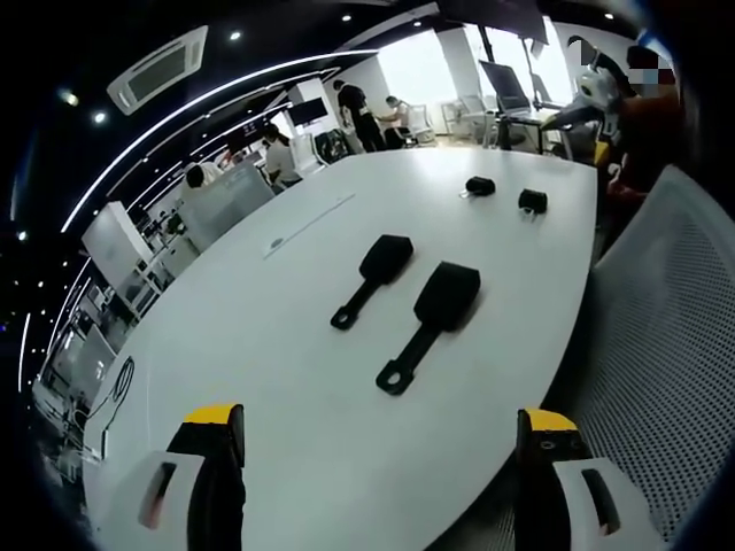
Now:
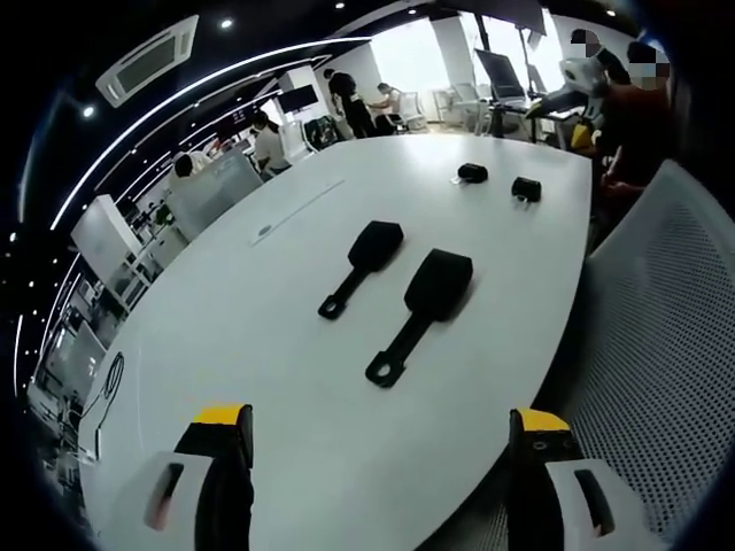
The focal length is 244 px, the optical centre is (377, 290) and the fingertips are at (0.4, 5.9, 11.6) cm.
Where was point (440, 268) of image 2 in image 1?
[448, 280]
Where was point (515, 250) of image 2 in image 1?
[521, 262]
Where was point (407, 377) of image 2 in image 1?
[416, 385]
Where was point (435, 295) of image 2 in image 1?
[443, 306]
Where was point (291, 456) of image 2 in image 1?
[298, 461]
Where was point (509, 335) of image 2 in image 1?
[515, 345]
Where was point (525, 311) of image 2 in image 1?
[531, 322]
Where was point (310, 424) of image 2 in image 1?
[319, 430]
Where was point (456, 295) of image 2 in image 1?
[464, 306]
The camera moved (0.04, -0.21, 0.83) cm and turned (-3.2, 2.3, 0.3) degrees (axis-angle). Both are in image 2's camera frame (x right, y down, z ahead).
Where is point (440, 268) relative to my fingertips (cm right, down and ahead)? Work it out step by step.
In image 1: (448, 280)
Lens distortion: small
Corrected for the turn = (448, 280) rotated by (3.2, -2.3, -0.3) degrees = (438, 266)
Parallax in x = 438 − 440 = -2 px, too small to triangulate
Depth by eye ≈ 24.7 cm
Right of the camera = (x − centre x) × depth / focal length = (440 − 377) × 24.7 / 244 = 6.4 cm
Down from the camera = (y − centre y) × depth / focal length = (268 − 290) × 24.7 / 244 = -2.2 cm
Offset = (right, down, depth) − fingertips = (6.4, -2.2, 24.7) − (0.4, 5.9, 11.6) = (6.0, -8.1, 13.1) cm
Is that point where the fingertips would close? no
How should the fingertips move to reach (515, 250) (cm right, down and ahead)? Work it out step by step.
In image 1: (521, 262)
Lens distortion: too large to triangulate
Depth by eye ≈ 27.3 cm
Right of the camera ≈ 17.5 cm
Down from the camera ≈ -5.1 cm
Offset = (right, down, depth) − fingertips = (17.5, -5.1, 27.3) − (0.4, 5.9, 11.6) = (17.1, -11.0, 15.7) cm
Is that point where the fingertips would close? no
